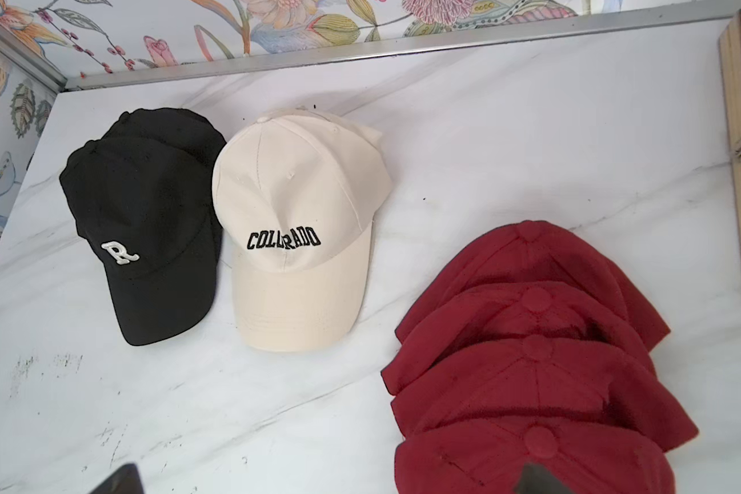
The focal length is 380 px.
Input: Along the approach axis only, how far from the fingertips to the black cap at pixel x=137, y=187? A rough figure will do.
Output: About 34 cm along the axis.
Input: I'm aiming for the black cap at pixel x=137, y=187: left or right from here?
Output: Hmm, left.
